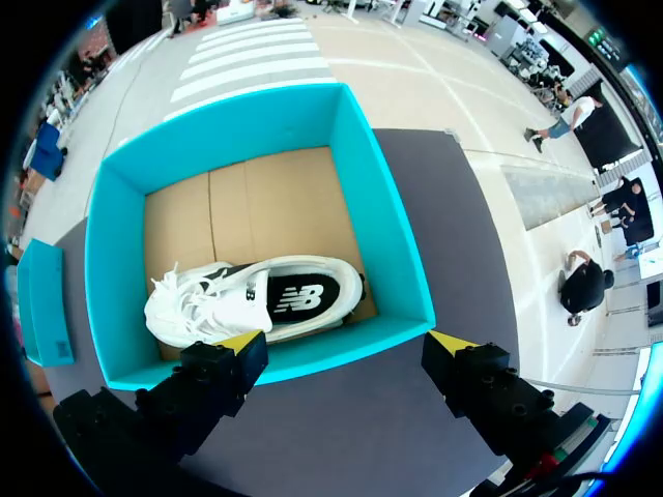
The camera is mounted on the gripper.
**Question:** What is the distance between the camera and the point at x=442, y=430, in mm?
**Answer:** Approx. 285 mm

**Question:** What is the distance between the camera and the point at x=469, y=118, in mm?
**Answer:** Approx. 1634 mm

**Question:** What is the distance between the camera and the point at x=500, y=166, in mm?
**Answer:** Approx. 1575 mm

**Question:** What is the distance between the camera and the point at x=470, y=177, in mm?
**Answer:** Approx. 408 mm

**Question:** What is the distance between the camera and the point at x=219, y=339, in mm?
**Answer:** Approx. 184 mm

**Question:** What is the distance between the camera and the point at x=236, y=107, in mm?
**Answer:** Approx. 196 mm

